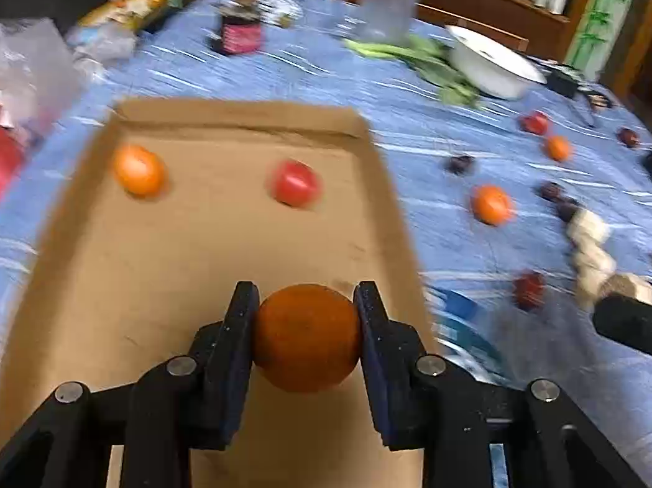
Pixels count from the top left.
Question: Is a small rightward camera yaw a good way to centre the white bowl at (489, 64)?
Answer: Yes.

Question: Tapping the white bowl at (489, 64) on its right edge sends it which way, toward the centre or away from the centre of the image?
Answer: Toward the centre.

